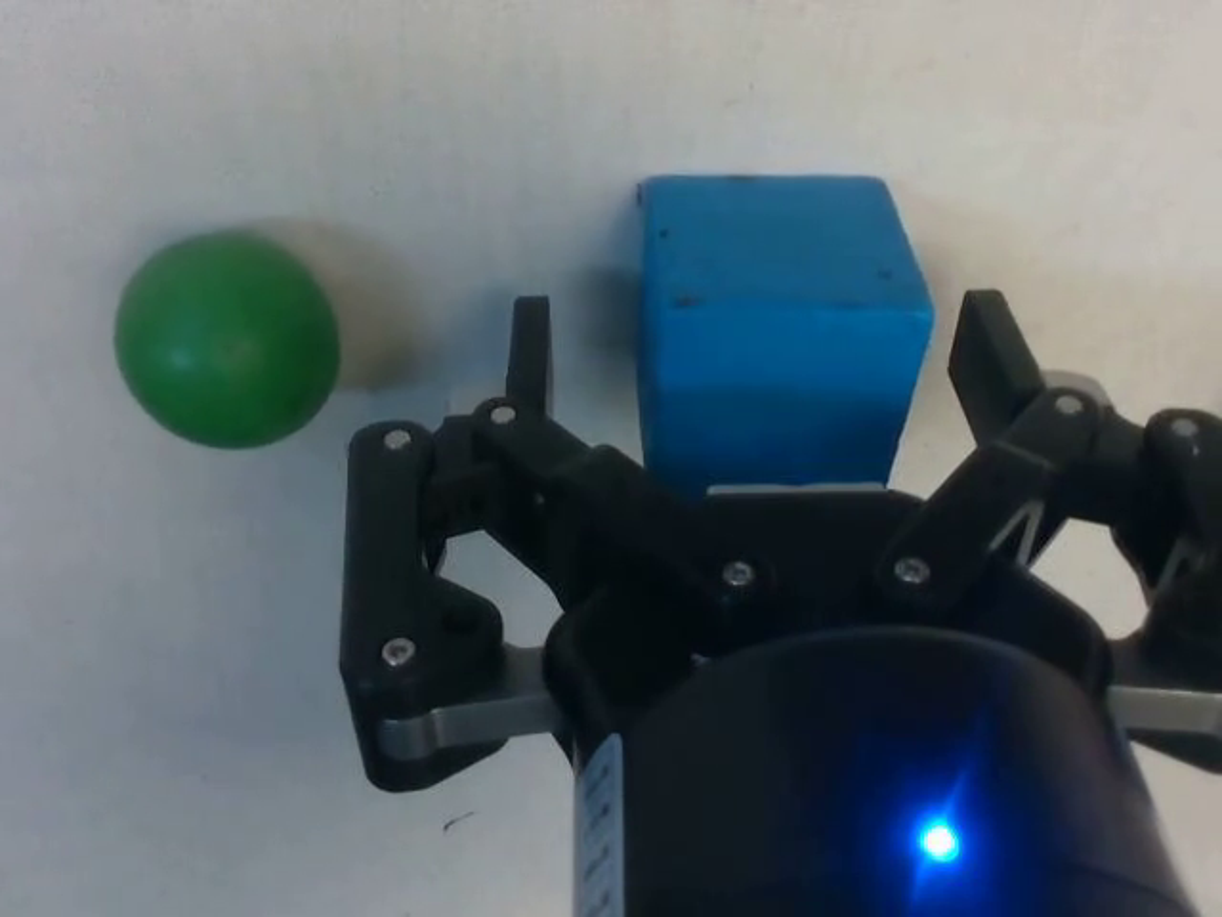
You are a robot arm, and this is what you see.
To reach the horizontal middle of the picture, the green ball must slide right.
Toward the blue cube at (787, 310), the green ball at (226, 333) needs a camera-frame move of 0.105 m to the right, 0.002 m up and 0.016 m back.
